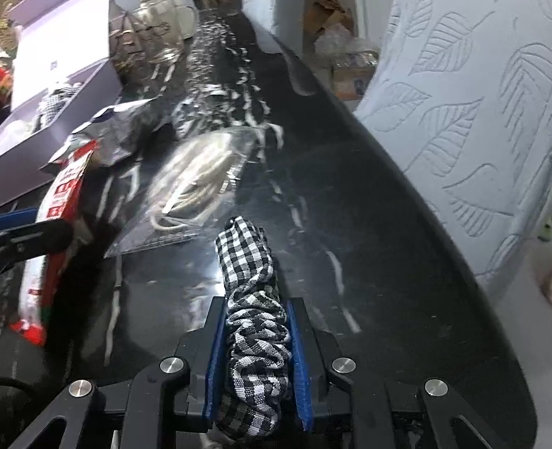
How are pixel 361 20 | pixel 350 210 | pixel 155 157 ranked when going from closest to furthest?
pixel 350 210
pixel 155 157
pixel 361 20

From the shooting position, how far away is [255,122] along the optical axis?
251 millimetres

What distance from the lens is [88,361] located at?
130mm

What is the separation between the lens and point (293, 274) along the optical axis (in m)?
0.150

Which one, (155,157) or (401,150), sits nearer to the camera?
(155,157)

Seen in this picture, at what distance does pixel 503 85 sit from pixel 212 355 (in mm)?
411

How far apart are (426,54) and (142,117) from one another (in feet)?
1.361

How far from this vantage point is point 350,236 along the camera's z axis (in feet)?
0.523

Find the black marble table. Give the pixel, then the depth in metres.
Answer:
(364,244), 0.155 metres

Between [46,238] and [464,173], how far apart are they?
0.438 metres

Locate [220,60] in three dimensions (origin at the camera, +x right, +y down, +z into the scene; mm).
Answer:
(-77, -236, 390)

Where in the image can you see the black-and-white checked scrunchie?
(252,324)

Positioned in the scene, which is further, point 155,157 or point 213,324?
point 155,157

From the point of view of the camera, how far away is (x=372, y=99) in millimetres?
515

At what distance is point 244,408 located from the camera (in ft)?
0.287

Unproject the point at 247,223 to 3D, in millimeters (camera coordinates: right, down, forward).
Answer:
(-13, 0, 136)

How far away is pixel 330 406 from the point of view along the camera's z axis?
0.226 ft

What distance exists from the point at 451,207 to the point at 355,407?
0.381m

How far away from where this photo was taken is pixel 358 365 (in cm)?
8.0
